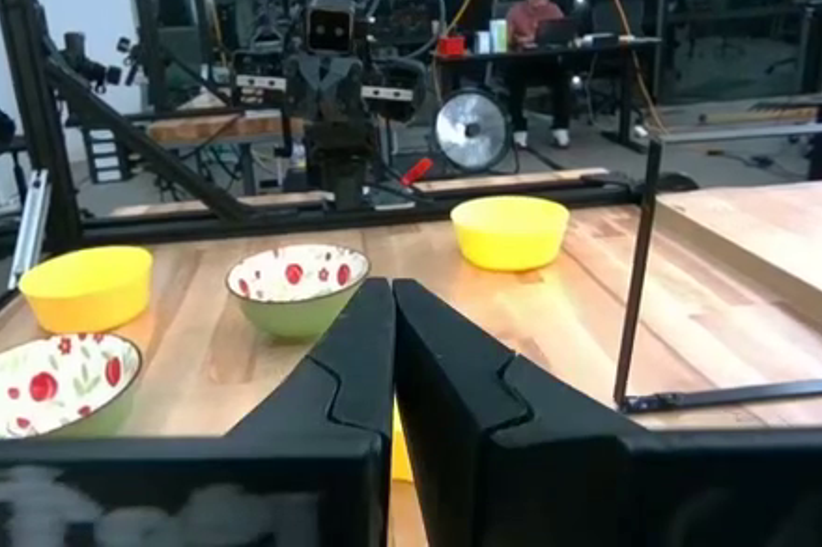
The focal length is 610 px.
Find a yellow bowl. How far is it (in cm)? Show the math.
Pixel: (516, 241)
Edge pixels: (456, 233), (565, 233)
Size in the image = 565 − 456 = 109 px
Real size ≈ 10.6 cm
Depth = focal length × real size ÷ size in the image = 610 × 10.6 ÷ 109 = 59.3 cm
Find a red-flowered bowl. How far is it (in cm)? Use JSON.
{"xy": [292, 284], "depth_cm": 57.2}
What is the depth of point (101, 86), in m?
2.063
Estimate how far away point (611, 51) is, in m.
4.043
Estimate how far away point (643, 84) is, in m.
4.078
